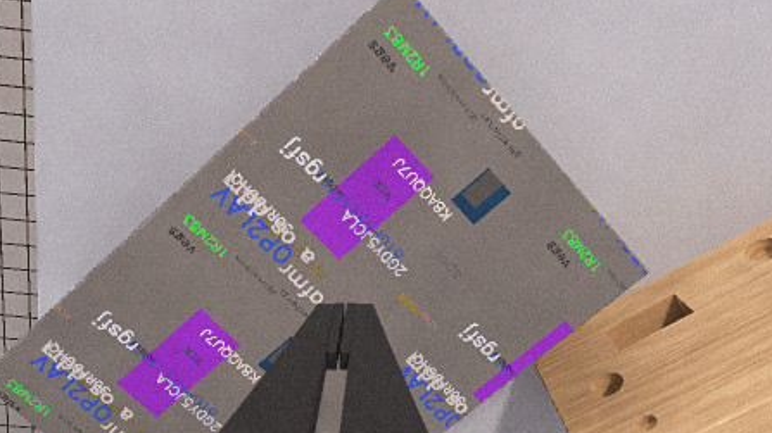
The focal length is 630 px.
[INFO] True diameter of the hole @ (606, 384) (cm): 1.3
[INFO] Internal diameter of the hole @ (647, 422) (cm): 0.7
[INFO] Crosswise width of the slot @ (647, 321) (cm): 1.7
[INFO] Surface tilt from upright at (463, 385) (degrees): 90
